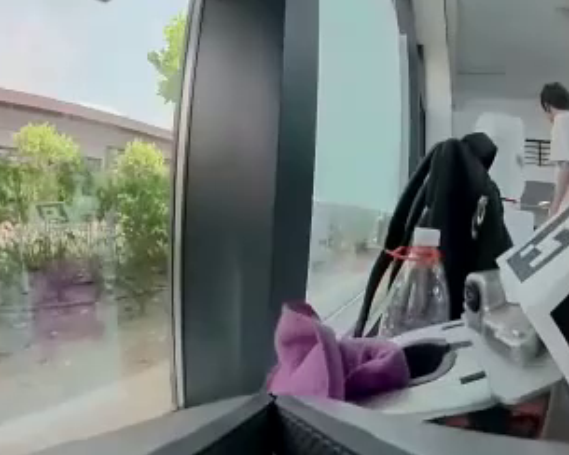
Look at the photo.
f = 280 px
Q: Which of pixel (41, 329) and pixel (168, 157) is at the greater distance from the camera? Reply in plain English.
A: Comparing how far pixel (41, 329) and pixel (168, 157) are from the camera, the farther is pixel (168, 157).
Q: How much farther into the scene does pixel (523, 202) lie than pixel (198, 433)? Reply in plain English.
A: Subtracting the depth of pixel (198, 433) from that of pixel (523, 202) gives 110.1 centimetres.
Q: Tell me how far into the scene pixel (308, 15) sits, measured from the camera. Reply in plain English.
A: The camera is separated from pixel (308, 15) by 26.8 centimetres.
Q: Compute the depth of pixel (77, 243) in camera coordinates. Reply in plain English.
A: The picture puts pixel (77, 243) at a depth of 21.4 centimetres.
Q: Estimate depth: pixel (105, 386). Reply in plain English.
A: The picture puts pixel (105, 386) at a depth of 22.6 centimetres.
